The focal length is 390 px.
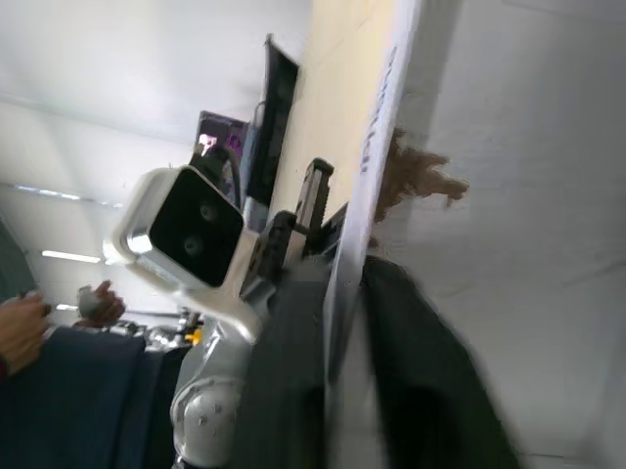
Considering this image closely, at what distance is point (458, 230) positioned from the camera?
0.400ft

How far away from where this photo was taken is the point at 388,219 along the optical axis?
4.68 inches

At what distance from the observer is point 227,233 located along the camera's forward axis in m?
0.176

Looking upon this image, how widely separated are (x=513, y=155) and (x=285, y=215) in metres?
0.094

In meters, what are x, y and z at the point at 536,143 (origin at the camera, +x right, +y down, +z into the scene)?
(0.074, -0.030, 0.124)

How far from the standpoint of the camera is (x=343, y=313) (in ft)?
0.261

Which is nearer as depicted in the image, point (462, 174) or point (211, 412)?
point (462, 174)

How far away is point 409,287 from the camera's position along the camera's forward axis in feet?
0.242

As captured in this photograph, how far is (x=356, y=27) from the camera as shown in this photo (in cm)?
46.0

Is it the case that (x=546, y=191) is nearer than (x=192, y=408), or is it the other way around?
(x=546, y=191)

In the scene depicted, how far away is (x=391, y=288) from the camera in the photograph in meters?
0.073

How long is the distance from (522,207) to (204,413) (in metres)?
0.205

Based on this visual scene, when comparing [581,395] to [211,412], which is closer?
[581,395]

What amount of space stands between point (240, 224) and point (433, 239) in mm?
93

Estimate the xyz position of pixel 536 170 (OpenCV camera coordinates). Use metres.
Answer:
(0.075, -0.021, 0.124)

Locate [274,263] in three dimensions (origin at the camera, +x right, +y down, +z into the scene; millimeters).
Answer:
(-14, 13, 165)

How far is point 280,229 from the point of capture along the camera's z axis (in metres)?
0.170

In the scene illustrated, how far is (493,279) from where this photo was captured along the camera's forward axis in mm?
124

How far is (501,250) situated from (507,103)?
0.050 m

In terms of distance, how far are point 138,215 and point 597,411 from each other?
17.7 centimetres

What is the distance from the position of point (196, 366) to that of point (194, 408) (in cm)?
2.4
